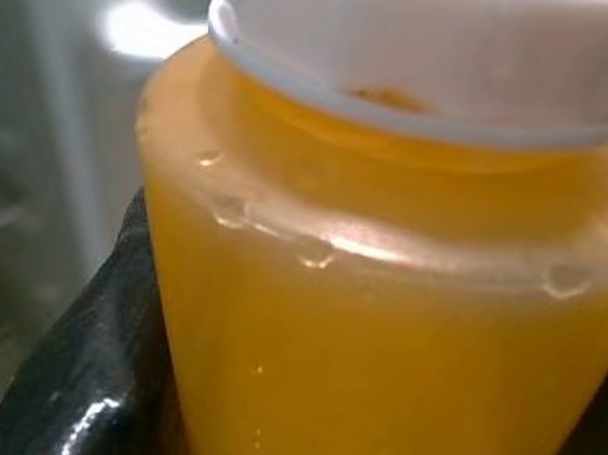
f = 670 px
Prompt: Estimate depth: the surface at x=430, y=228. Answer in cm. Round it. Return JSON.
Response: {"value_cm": 5}

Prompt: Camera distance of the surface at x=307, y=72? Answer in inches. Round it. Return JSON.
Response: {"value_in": 2}

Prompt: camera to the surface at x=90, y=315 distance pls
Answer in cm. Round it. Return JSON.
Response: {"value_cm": 6}

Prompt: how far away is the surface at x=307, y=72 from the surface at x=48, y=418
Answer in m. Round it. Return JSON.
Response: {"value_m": 0.04}

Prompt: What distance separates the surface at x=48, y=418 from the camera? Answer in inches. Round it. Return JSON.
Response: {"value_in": 2}

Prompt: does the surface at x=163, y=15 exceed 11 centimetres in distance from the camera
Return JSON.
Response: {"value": true}

